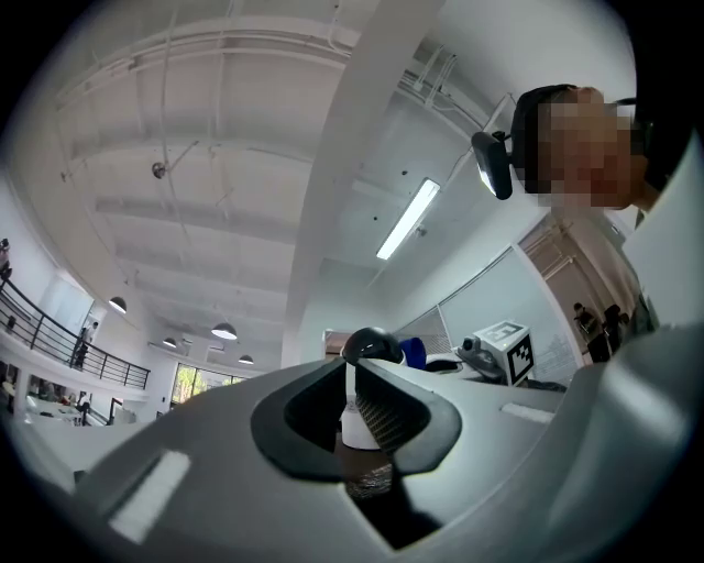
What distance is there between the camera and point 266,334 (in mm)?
4804

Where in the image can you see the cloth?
(413, 352)

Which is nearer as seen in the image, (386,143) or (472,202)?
(386,143)

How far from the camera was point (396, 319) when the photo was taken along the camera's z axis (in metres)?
3.15

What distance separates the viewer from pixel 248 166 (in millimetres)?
1788

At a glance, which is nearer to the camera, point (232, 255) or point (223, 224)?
point (223, 224)

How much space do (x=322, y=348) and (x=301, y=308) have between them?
1.33 meters

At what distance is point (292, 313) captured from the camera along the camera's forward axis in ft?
5.72

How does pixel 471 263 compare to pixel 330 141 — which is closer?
pixel 330 141

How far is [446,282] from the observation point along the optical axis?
2.34m

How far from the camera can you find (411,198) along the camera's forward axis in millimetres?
1645

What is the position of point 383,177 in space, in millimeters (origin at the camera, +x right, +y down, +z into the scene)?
(441, -1465, 2137)

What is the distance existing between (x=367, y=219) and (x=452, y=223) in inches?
56.11

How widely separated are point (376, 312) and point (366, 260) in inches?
45.12

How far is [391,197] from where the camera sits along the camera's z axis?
2.30 metres

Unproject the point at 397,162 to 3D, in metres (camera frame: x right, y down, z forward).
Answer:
(0.619, -1.617, 1.958)

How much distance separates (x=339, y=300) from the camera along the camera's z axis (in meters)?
3.26

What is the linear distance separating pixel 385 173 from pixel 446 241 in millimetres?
1446
